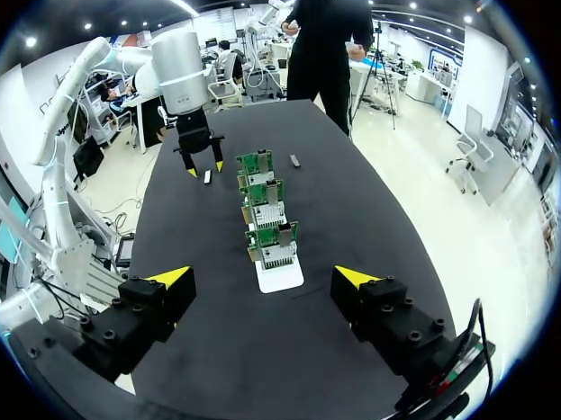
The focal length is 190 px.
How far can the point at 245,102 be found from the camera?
240.2 centimetres

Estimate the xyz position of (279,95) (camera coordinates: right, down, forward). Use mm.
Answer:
(7, -1632, 2376)

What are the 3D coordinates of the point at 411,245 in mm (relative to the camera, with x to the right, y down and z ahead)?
(294, 82, 346)

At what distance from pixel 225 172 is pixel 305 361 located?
0.485 metres

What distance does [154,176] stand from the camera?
518mm

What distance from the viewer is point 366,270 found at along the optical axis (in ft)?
1.078

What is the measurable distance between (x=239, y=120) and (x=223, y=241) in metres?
0.511

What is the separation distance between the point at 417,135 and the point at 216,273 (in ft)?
9.598

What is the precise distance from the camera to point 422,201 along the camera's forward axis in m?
1.370

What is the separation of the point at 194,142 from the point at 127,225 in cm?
153.5

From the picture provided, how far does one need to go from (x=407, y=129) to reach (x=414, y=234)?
8.560ft

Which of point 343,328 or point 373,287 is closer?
point 373,287

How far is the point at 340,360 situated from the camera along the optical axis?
0.766ft

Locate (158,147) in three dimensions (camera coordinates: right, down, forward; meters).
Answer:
(-1.566, -0.796, 1.990)

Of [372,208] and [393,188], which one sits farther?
[393,188]

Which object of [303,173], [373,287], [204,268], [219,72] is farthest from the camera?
[219,72]

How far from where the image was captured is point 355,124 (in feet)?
6.980

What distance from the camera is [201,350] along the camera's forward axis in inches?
9.70

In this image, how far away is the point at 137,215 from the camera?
1364mm

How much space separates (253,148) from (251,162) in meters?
0.269

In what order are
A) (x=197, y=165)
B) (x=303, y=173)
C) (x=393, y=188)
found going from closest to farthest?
(x=303, y=173)
(x=197, y=165)
(x=393, y=188)

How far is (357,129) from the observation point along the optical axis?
6.744ft

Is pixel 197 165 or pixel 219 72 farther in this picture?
pixel 219 72
